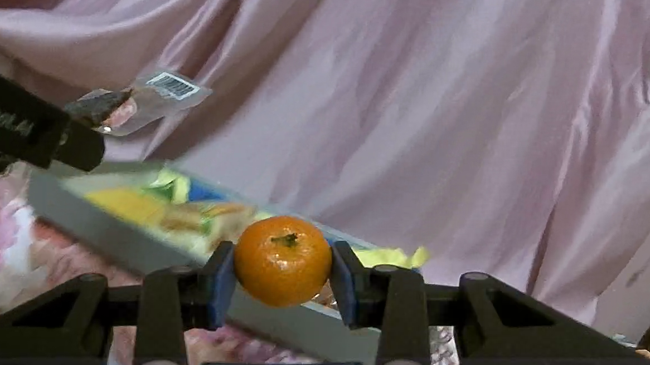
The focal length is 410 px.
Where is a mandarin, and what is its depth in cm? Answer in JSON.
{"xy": [281, 260], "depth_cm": 12.8}
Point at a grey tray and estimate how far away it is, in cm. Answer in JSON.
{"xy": [123, 233], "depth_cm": 28.2}
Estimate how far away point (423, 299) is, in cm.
8.1
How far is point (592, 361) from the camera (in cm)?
4.7
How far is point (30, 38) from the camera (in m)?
0.373
